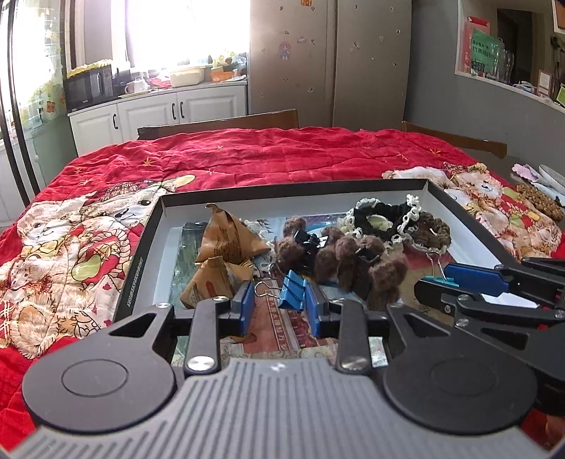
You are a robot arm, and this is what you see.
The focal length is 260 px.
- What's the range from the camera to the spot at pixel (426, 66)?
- 112.3 cm or so.
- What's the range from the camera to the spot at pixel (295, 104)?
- 128.3 cm or so.
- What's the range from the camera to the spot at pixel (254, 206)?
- 26.7 cm or so.
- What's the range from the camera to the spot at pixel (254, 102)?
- 125.7 cm or so.
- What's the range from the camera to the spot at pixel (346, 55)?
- 114.9 cm or so.
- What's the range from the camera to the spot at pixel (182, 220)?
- 25.5 cm or so.
